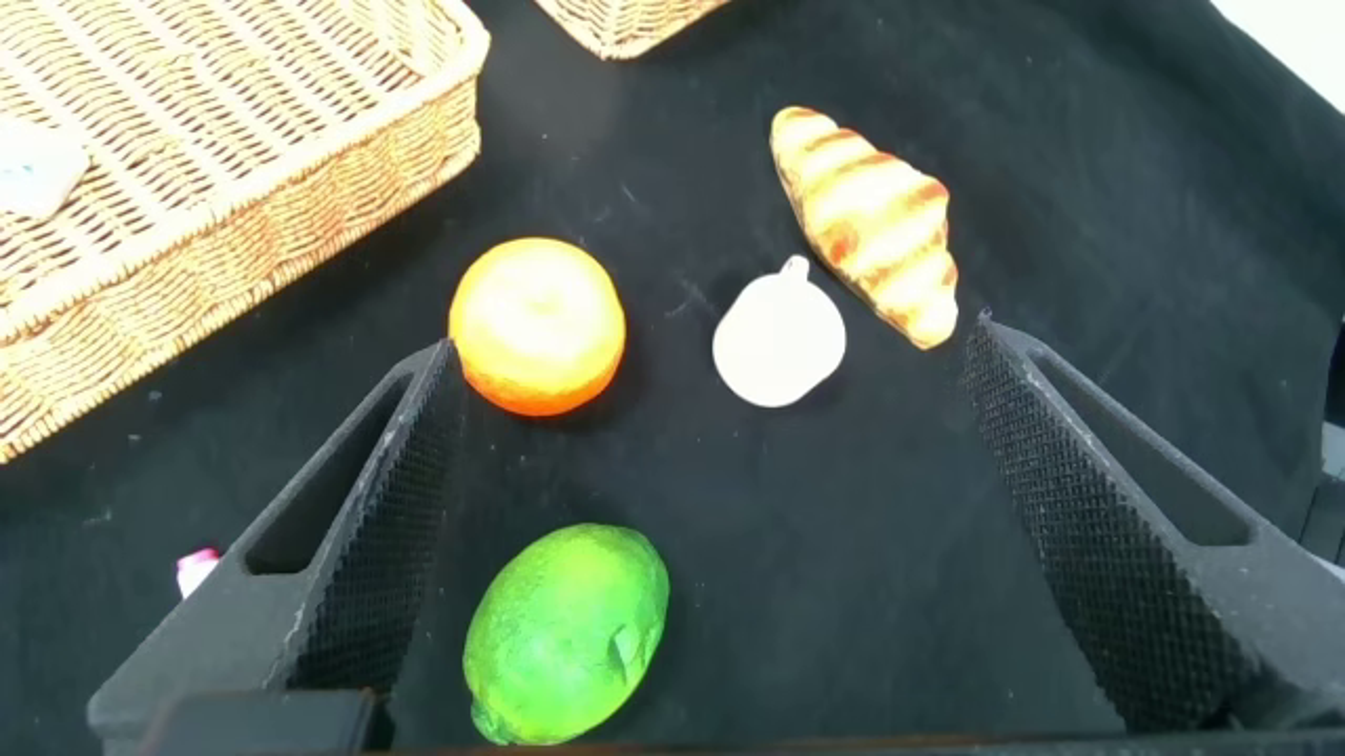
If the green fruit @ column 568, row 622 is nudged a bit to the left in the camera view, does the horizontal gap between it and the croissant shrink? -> No
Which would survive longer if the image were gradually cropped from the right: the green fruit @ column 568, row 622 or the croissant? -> The green fruit
